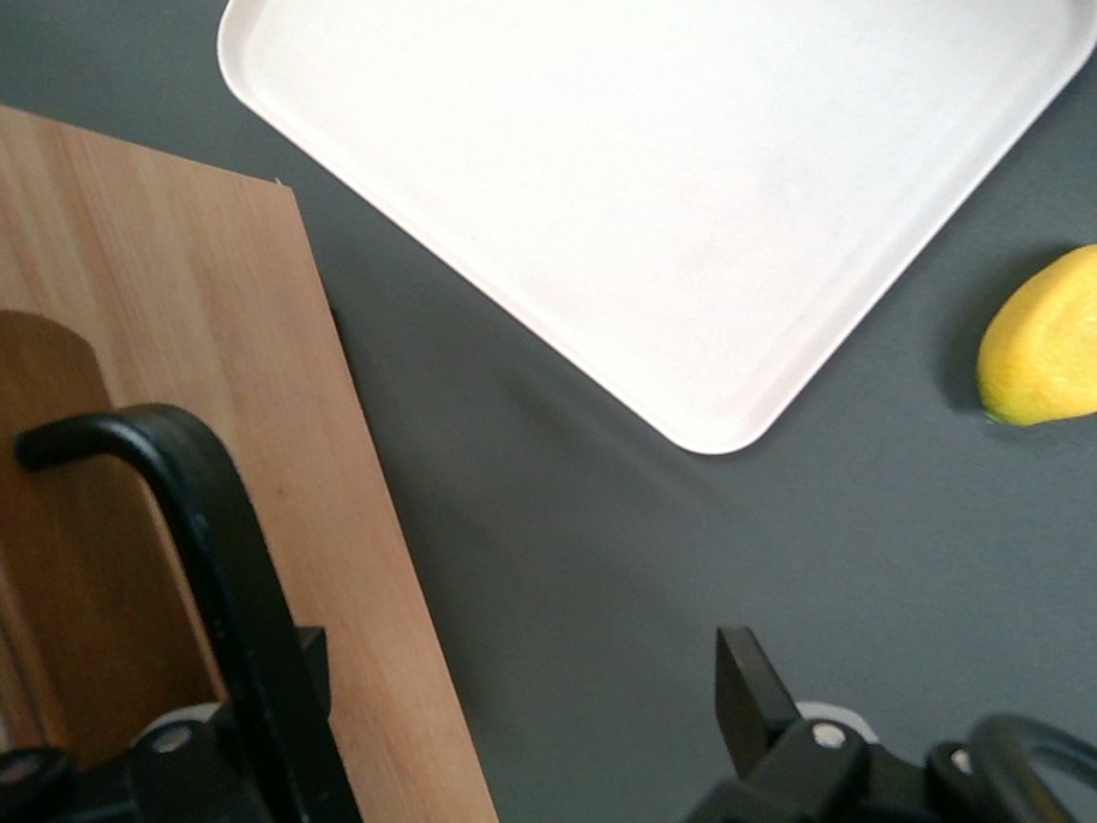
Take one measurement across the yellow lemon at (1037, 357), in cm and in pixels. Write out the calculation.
Physical span ~ 6.4 cm
Opposite edges: (1037, 275), (1037, 422)
Span in pixels = 422 - 275 = 147 px
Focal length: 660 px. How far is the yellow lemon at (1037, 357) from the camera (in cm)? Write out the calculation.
Depth = focal length * physical span / span in pixels = 660 * 6.4 / 147 = 28.7 cm
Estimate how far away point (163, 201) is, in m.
0.184
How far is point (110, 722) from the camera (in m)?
0.122
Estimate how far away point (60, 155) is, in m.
0.159
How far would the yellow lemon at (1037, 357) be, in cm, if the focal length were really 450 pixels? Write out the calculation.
Depth = focal length * physical span / span in pixels = 450 * 6.4 / 147 = 19.6 cm
